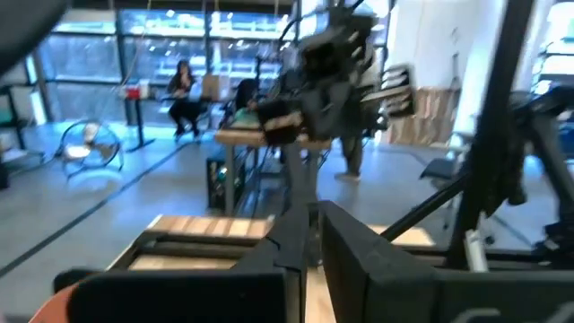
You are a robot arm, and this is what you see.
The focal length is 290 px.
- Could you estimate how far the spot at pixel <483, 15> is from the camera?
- around 395 cm
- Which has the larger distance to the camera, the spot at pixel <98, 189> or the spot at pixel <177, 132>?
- the spot at pixel <177, 132>
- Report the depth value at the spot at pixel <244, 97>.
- around 387 cm
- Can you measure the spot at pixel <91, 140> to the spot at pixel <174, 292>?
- around 408 cm
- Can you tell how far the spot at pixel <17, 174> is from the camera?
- around 324 cm
